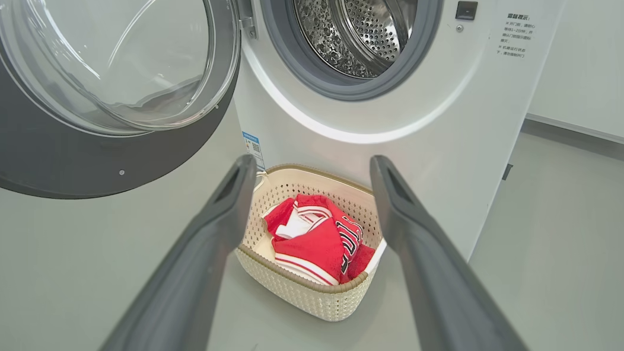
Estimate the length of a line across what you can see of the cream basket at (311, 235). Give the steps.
Physical size ~ 25.0 cm
Endpoints: (285, 300), (335, 177)
Size in the image = sqrt((335 - 285)**2 + (300 - 177)**2) = 133 px
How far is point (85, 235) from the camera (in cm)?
69.9
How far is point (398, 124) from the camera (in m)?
0.485
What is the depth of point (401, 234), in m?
0.087
